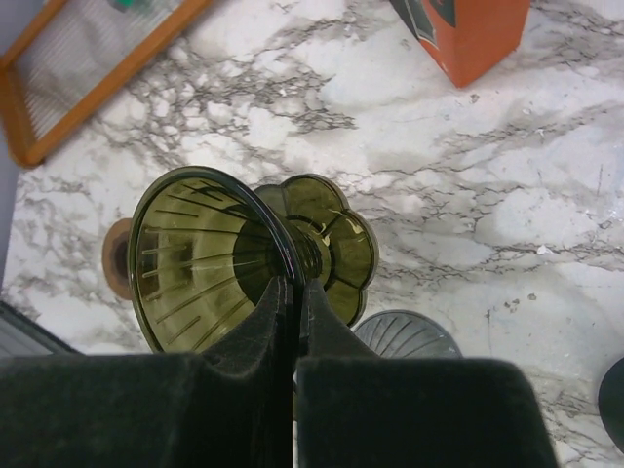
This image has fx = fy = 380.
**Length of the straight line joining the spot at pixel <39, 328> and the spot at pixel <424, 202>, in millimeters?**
It comes to 610 millimeters.

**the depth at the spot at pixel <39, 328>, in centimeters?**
The depth is 58.9 centimeters.

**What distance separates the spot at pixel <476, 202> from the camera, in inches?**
Roughly 12.3 inches.

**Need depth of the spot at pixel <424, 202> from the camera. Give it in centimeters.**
33.2 centimeters or so.

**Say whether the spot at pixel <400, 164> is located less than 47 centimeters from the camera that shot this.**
yep

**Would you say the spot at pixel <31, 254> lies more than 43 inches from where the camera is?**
nope

